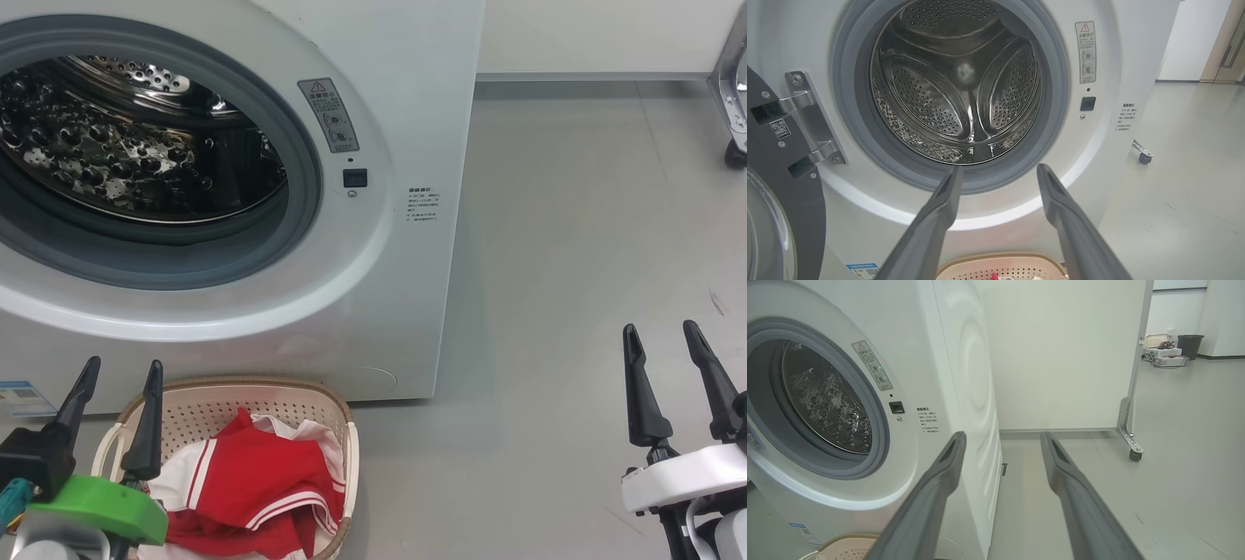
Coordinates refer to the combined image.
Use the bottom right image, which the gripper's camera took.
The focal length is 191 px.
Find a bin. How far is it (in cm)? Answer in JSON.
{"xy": [1190, 344], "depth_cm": 258.8}
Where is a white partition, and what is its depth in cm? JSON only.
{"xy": [1058, 350], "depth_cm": 83.6}
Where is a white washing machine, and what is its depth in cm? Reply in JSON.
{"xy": [965, 357], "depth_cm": 40.4}
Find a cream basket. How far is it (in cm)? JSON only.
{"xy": [844, 540], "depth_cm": 49.4}
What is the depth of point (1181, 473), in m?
0.73
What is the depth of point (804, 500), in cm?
47.9
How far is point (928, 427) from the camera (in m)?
0.32
